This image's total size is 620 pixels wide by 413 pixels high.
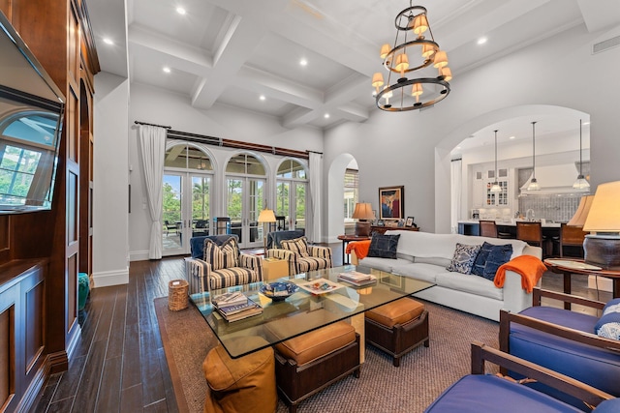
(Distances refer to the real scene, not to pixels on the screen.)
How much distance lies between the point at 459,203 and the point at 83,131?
36.3ft

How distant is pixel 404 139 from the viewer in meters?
6.37

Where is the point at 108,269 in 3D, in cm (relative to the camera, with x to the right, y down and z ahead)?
(-323, 101, 415)

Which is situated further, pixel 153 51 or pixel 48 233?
pixel 153 51

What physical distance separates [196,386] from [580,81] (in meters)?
5.99

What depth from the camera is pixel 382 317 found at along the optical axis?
2199mm

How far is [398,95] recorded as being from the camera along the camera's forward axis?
6.29 metres

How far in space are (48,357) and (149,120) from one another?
5384 mm

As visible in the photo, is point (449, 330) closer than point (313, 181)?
Yes

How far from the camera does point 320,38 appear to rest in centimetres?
382

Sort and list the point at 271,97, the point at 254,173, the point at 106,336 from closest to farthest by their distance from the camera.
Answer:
1. the point at 106,336
2. the point at 271,97
3. the point at 254,173

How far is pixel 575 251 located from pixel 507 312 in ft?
20.3

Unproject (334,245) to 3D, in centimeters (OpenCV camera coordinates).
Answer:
(79, 124, 833)

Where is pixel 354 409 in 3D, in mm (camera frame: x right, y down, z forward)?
(281, 1299, 1657)

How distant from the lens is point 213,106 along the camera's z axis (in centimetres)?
689

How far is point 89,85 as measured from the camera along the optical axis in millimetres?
3730

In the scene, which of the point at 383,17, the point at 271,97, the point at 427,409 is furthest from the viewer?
the point at 271,97

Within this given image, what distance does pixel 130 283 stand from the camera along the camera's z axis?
4.24m

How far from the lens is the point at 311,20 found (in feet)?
11.8

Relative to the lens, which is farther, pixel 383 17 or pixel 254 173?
pixel 254 173

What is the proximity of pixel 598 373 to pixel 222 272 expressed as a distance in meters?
3.25

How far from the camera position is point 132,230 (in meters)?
5.91

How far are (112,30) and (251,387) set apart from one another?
4.31 m
